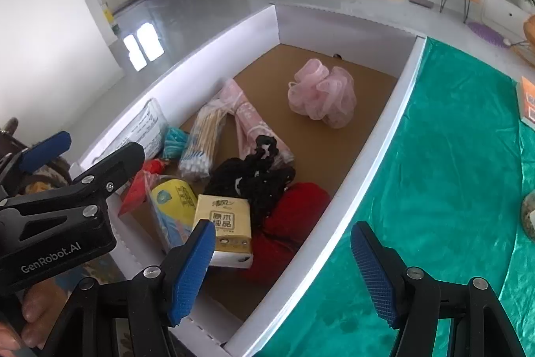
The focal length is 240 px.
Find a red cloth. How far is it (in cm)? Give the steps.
Pixel: (302, 204)
Opposite edges: (249, 280), (315, 184)
Size in pixels = √((315 - 249)² + (280 - 184)²) = 116 px
Actual size ≈ 12.6 cm
Distance = focal length · actual size / size in pixels = 240 · 12.6 / 116 = 26.1 cm
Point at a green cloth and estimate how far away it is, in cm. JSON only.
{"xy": [459, 167], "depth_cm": 28.1}
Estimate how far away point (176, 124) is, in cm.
37.7
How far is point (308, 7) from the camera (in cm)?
38.8
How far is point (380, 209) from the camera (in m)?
0.272
